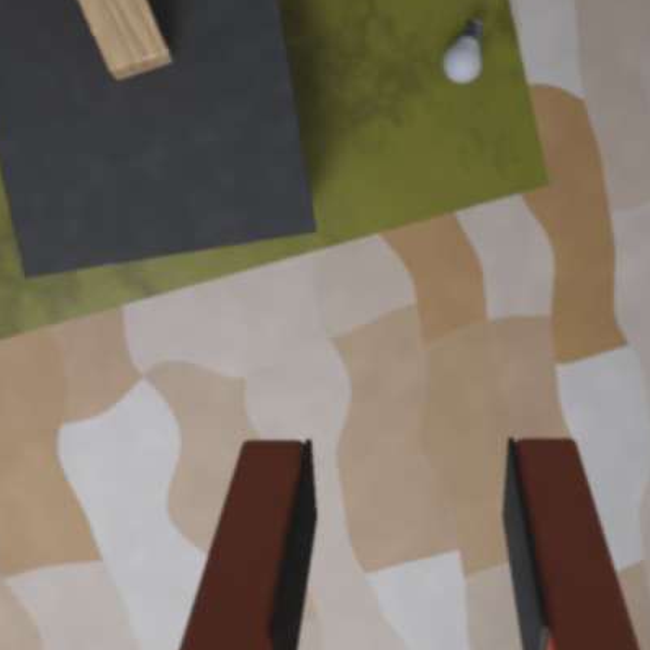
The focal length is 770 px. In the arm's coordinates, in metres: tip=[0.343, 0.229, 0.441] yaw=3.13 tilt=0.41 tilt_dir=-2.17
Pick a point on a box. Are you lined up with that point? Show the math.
Box: pixel (146, 130)
Going straight down, the gripper lands at: (267, 261)
Offset right in the image ≈ -0.063 m
Offset up in the image ≈ 0.075 m
Image right, in the arm's axes = (cos(yaw), sin(yaw)) = (cos(3.13), sin(3.13)) = (-1.000, 0.012)
Image up, in the arm's axes = (-sin(yaw), cos(yaw)) = (-0.012, -1.000)
Move = offset right × image right + offset up × image up = -0.063 × (-1.000, 0.012) + 0.075 × (-0.012, -1.000) = (0.062, -0.076) m
Goal = tip + move = (0.343, 0.229) + (0.062, -0.076) = (0.405, 0.153) m
Distance to move = √(0.062² + (-0.076)²) = 0.098 m
Lined up (within 0.02 m)? 0.098 ≥ 0.02, so no
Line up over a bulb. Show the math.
Bulb: pixel (465, 54)
Going straight down, the gripper lands at: (267, 261)
Offset right in the image ≈ 0.124 m
Offset up in the image ≈ 0.131 m
Image right, in the arm's axes = (cos(yaw), sin(yaw)) = (cos(3.13), sin(3.13)) = (-1.000, 0.012)
Image up, in the arm's axes = (-sin(yaw), cos(yaw)) = (-0.012, -1.000)
Move = offset right × image right + offset up × image up = 0.124 × (-1.000, 0.012) + 0.131 × (-0.012, -1.000) = (-0.126, -0.130) m
Goal = tip + move = (0.343, 0.229) + (-0.126, -0.130) = (0.217, 0.099) m
Distance to move = √((-0.126)² + (-0.130)²) = 0.181 m
Already lined up (within 0.02 m)? 0.181 ≥ 0.02, so no
